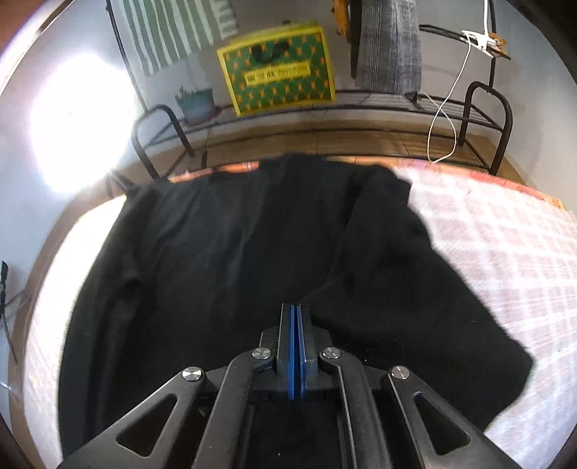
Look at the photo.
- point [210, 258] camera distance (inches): 7.5
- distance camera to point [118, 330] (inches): 5.9
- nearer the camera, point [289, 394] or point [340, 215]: point [289, 394]
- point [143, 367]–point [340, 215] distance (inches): 8.2
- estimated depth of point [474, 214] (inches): 6.9
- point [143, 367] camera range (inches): 5.2
